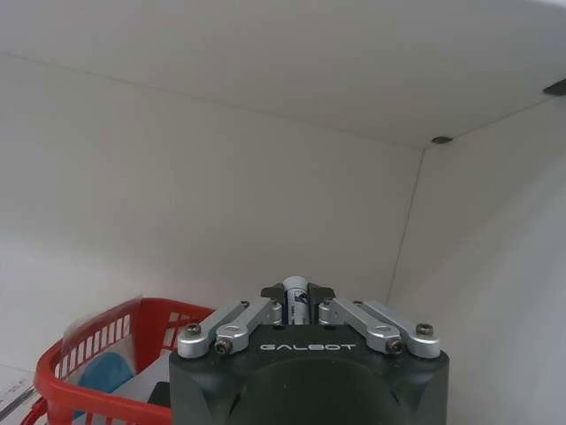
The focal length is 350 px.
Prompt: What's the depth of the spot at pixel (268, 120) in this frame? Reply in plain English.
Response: Measured from the camera, the spot at pixel (268, 120) is 14.6in away.

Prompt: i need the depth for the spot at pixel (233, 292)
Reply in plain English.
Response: The spot at pixel (233, 292) lies at roughly 14.7in from the camera.

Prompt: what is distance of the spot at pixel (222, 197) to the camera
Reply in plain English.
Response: In this image, the depth of the spot at pixel (222, 197) is roughly 14.7in.

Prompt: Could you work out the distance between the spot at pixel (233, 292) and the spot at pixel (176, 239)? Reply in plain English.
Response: The spot at pixel (233, 292) and the spot at pixel (176, 239) sit about 3.3in from each other.

